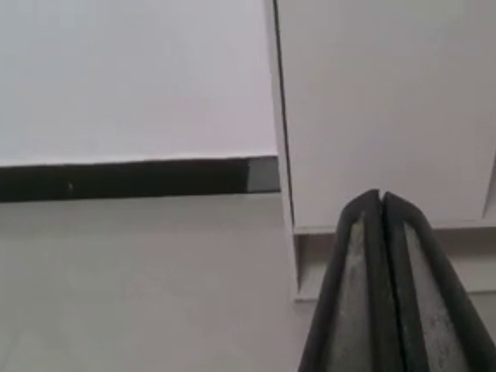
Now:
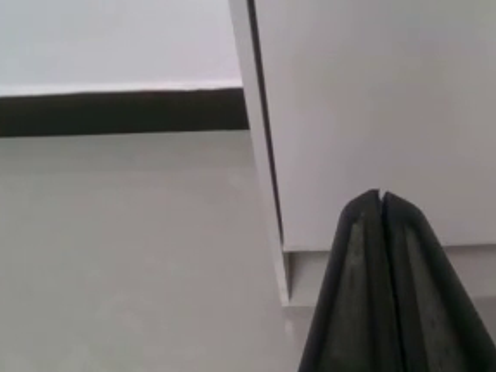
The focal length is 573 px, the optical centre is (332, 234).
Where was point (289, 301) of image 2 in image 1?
[298, 294]
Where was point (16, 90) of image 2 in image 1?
[102, 159]
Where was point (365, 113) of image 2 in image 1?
[346, 109]
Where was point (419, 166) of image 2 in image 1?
[383, 153]
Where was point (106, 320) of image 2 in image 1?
[159, 312]
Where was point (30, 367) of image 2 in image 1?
[100, 343]
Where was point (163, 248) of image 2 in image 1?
[203, 265]
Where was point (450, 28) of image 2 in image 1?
[388, 49]
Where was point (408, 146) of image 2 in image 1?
[374, 135]
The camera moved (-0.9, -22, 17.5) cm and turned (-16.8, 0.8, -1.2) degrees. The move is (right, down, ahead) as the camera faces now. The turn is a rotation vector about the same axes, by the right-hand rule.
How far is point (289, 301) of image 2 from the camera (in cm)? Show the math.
Same point in image 1: (298, 294)
Lens distortion: small
With the camera's turn undone = (298, 294) rotated by (16.8, -0.8, 1.2) degrees = (290, 124)
Shift in y = 124 − 301 = -177 px
Pixels from centre = 124 − 234 = -110 px
Depth = (focal length × move down − pixels from centre × move ahead) / shift = (573 × (-22) − (-110) × 17.5) / (-177) = (-12606 − (-1925)) / (-177) = -10681 / (-177) = 60.3 cm
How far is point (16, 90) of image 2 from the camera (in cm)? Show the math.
Same point in image 1: (102, 159)
Lens distortion: small
With the camera's turn undone = (102, 159) rotated by (16.8, -0.8, 1.2) degrees = (75, -31)
Shift in y = -31 − 90 = -121 px
Pixels from centre = -31 − 234 = -265 px
Depth = (focal length × move down − pixels from centre × move ahead) / shift = (573 × (-22) − (-265) × 17.5) / (-121) = (-12606 − (-4637.5)) / (-121) = -7968.5 / (-121) = 65.9 cm
